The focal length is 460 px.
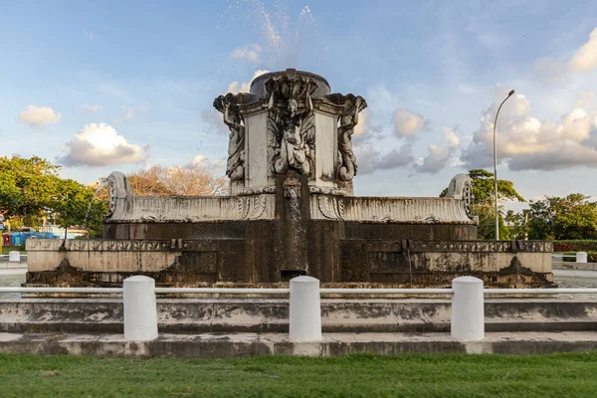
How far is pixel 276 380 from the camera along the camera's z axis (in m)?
4.50

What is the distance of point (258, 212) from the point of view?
11516 millimetres

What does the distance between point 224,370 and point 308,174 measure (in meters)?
7.02

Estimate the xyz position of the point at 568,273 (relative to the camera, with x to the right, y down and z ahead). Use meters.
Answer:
(9.99, 2.74, 17.00)

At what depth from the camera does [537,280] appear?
36.1ft

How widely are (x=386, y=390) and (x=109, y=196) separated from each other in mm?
10115

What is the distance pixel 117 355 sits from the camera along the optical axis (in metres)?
5.70

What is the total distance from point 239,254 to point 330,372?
5.72 m

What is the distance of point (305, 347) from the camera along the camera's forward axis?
5.68 meters

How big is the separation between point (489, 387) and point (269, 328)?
2971mm

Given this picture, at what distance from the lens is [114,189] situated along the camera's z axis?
12.2 m

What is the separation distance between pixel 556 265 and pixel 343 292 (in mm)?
17111

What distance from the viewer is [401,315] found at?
21.4 ft

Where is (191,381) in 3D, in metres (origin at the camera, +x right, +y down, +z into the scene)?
(-1.04, 1.78, 4.48)

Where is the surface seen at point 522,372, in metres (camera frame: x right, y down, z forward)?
(2.30, 1.78, 4.70)

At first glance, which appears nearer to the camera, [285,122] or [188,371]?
[188,371]

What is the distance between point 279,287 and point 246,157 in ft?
13.8

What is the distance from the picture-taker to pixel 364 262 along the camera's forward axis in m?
10.3

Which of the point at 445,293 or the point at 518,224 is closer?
the point at 445,293

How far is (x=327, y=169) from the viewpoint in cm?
1238

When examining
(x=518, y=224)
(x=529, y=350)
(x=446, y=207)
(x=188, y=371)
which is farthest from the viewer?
(x=518, y=224)

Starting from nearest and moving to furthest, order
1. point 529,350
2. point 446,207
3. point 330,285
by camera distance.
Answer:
point 529,350, point 330,285, point 446,207

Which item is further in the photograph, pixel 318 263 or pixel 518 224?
pixel 518 224
